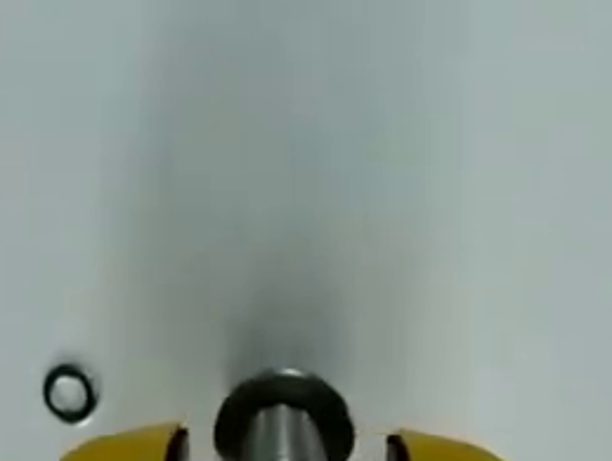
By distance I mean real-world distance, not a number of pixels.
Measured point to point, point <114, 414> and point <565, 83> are 18.8cm apart.
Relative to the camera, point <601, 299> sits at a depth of 15.0cm.
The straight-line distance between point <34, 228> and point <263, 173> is 7.5cm.
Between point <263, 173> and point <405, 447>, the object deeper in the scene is point <263, 173>.
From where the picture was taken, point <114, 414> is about 13.6cm away.
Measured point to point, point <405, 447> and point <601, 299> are 9.9cm apart.
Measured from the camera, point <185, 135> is 15.0cm away.
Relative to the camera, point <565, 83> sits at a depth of 16.0cm.
